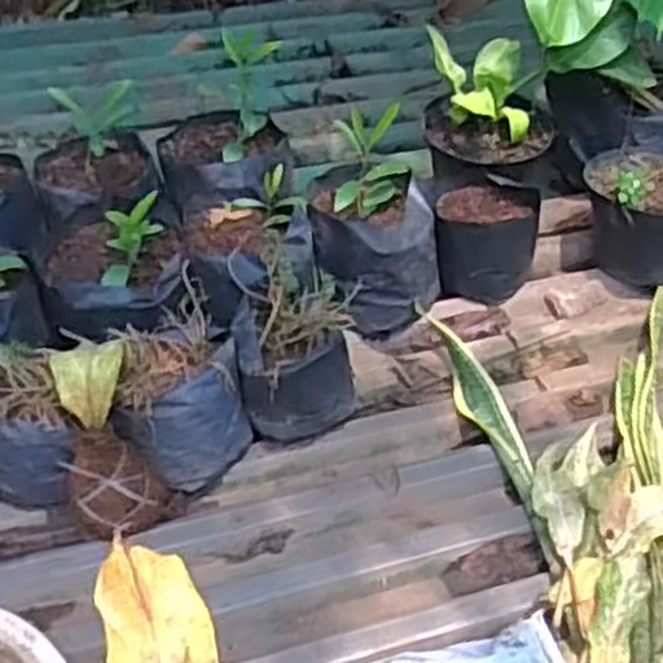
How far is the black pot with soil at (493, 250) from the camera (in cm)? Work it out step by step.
Endpoints: (487, 181), (487, 305)
Real span ≈ 15.5 cm
Span in the image = 305 - 181 = 124 px
Focal length ≈ 970 px
Depth = focal length · real span / span in the image = 970 · 15.5 / 124 = 121.2 cm
